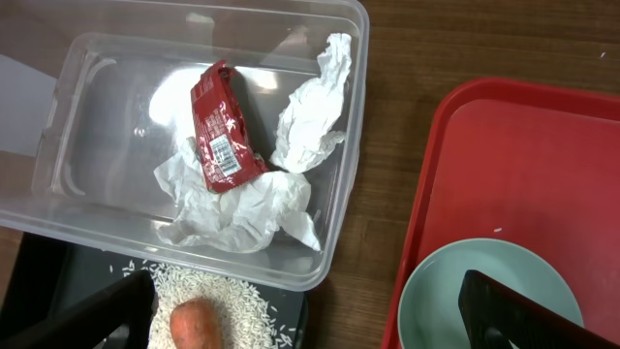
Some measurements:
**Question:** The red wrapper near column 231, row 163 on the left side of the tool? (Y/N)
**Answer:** Y.

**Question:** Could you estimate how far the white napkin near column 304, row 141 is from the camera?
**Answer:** 25.5 cm.

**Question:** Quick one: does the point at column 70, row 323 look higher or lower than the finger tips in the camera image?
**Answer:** Lower.

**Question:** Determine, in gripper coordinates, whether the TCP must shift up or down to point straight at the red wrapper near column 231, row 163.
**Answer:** Down.

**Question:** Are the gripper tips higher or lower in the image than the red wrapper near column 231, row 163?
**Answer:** Lower.

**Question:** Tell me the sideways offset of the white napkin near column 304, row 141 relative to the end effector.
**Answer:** 0.4 cm to the left.

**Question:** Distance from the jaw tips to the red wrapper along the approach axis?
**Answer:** 17.0 cm.

